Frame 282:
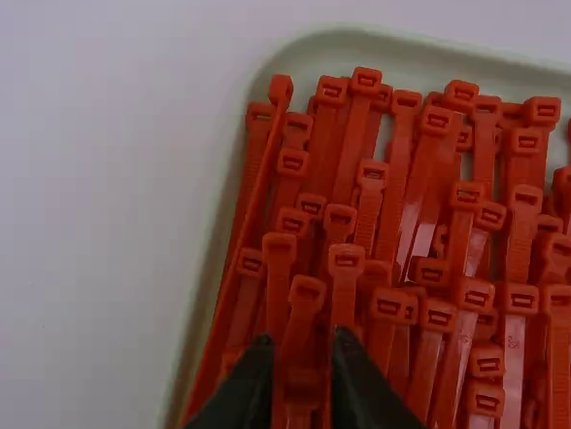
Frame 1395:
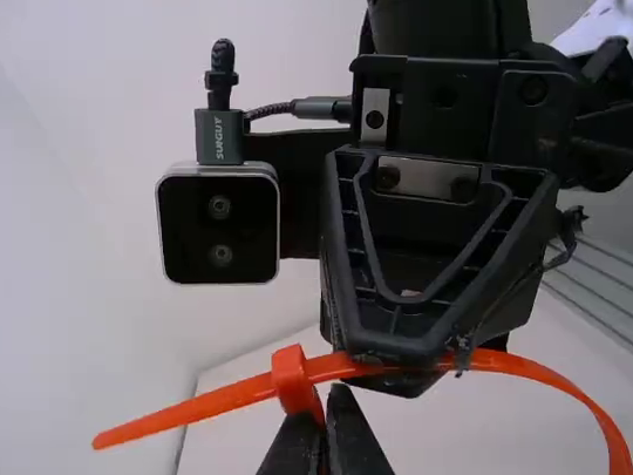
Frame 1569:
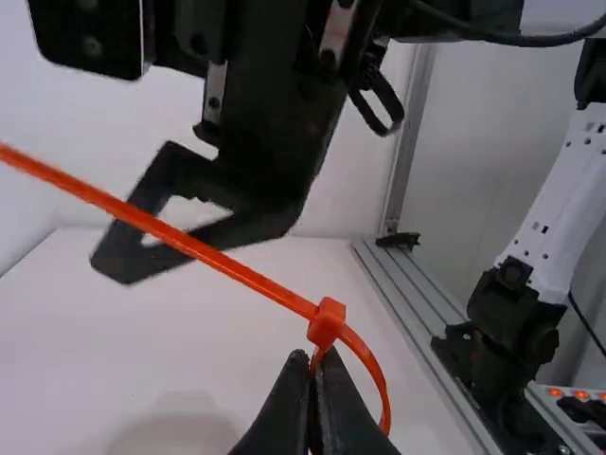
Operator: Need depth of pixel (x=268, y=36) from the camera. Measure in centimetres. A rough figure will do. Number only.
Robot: 14
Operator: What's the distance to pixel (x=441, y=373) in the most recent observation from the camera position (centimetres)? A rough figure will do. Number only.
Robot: 51
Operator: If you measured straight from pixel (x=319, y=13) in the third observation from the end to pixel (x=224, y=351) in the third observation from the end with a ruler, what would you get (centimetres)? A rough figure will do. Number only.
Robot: 12
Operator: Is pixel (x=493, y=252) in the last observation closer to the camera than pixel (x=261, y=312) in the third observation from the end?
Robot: No
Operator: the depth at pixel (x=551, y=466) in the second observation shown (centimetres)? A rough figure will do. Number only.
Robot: 48
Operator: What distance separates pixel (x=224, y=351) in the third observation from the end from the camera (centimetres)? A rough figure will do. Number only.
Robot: 11
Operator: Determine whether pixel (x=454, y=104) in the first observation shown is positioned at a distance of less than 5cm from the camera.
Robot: No
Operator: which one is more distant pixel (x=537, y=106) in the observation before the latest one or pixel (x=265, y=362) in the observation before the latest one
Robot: pixel (x=265, y=362) in the observation before the latest one
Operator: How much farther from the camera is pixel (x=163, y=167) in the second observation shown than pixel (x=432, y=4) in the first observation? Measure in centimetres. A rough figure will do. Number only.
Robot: 71
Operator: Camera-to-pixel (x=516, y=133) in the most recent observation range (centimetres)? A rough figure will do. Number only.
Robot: 92
